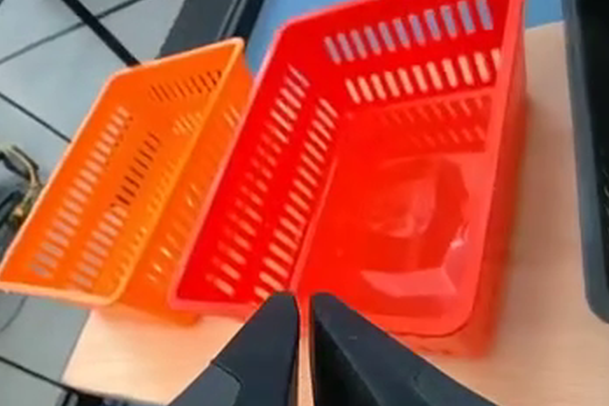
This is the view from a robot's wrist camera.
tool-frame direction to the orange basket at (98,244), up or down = down
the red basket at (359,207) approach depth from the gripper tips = 15 cm
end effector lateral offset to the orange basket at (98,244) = left: 10 cm
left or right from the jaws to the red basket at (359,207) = right
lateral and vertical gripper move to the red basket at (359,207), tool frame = right: 4 cm, down: 3 cm
